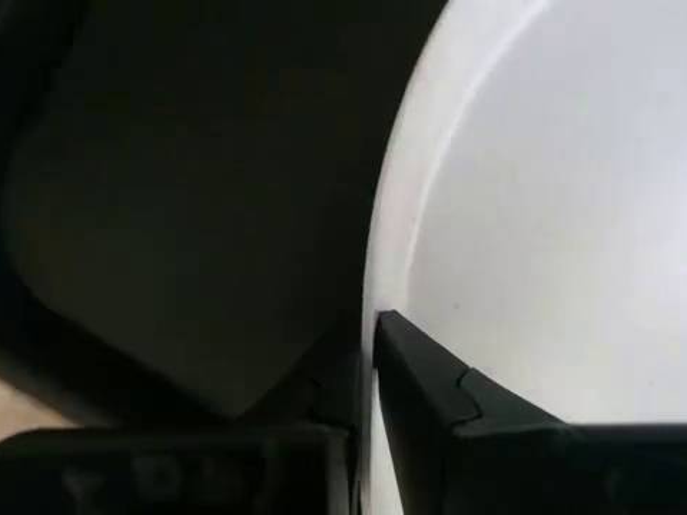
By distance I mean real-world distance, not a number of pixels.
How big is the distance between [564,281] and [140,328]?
14.0cm

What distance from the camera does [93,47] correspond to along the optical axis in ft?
0.544

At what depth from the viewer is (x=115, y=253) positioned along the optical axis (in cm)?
16.5

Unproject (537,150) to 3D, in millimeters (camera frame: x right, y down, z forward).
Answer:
(52, -29, 125)

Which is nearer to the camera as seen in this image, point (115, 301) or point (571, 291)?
point (571, 291)

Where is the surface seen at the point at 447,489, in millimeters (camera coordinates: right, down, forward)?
(14, 31, 62)

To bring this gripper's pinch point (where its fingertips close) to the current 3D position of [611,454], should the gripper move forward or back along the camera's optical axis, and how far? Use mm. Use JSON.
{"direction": "back", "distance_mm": 75}

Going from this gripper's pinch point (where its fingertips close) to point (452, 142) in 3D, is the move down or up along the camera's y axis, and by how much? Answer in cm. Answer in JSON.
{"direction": "up", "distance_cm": 4.8}

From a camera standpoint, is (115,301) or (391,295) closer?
(391,295)

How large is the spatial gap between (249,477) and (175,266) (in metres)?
0.143

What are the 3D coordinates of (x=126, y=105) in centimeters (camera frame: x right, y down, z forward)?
(-7.8, -5.5, 16.5)

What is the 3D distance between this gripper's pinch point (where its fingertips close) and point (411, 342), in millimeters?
24

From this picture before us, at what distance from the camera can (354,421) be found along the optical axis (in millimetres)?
61

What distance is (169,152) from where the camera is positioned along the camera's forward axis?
0.164m

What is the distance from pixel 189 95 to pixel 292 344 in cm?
9.6

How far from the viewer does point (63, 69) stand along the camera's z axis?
166mm

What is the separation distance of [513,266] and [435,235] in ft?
0.078

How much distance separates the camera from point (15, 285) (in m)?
0.165

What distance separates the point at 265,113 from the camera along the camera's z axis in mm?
163

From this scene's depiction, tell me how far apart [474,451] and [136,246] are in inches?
5.71

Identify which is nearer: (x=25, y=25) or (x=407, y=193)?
(x=407, y=193)

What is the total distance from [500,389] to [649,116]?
0.345 ft

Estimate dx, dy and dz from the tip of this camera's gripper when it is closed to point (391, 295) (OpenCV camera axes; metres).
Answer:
(0.003, -0.009, 0.005)

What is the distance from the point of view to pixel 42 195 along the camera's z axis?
0.165m

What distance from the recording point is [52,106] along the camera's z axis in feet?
0.545
